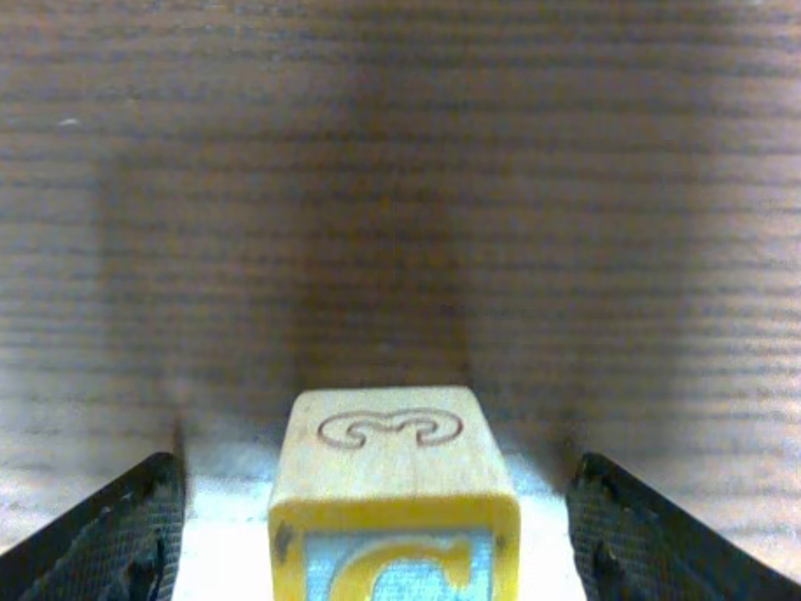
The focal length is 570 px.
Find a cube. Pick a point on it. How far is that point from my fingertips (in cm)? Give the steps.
Where the fingertips would meet: at (364, 488), depth ~ 9.5 cm
Cube: at (394, 512), depth ~ 6.5 cm
Forward = object depth - fingertip depth = 6.5 - 9.5 = -3.0 cm
Right of the fingertips ~ 0.4 cm
Down from the fingertips ~ -0.8 cm
Straight-line distance = sqrt(forward**2 + right**2 + down**2) = sqrt((-3.0)**2 + 0.4**2 + (-0.8)**2) = 3.1 cm
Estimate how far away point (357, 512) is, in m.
0.065
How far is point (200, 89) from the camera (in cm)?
8.2
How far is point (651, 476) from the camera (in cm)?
9.7
